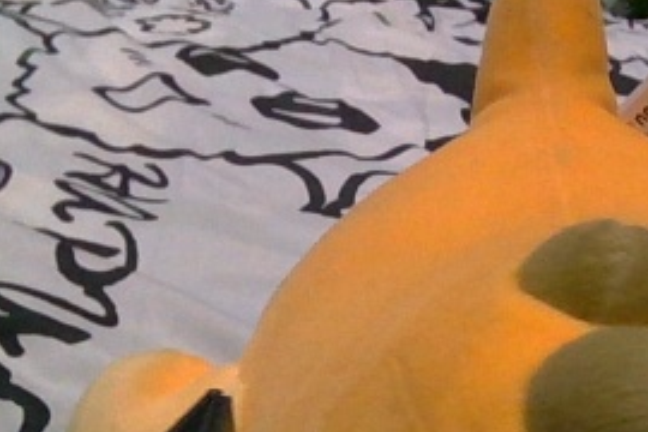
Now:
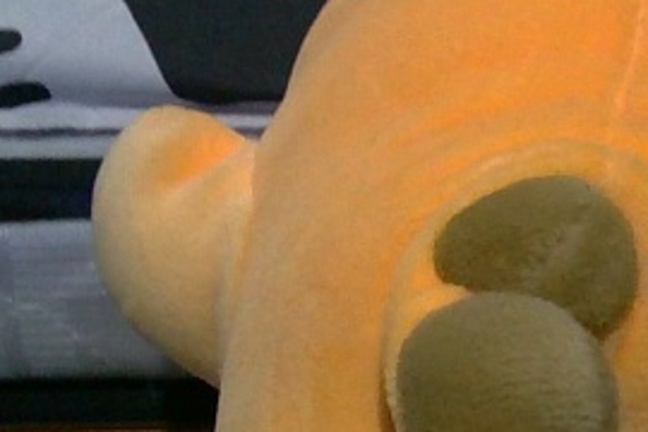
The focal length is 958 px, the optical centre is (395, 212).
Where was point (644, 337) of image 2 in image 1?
moved
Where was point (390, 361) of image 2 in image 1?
moved
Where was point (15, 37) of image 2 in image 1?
out of view
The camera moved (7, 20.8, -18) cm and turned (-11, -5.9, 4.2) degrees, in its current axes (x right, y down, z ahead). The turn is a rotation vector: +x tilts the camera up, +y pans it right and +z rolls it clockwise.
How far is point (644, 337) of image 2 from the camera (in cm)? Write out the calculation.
Match in image 1: it moved, so can't triangulate
Estimated depth ≈ 9.7 cm
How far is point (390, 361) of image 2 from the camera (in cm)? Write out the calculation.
Match in image 1: it moved, so can't triangulate
Estimated depth ≈ 8.7 cm
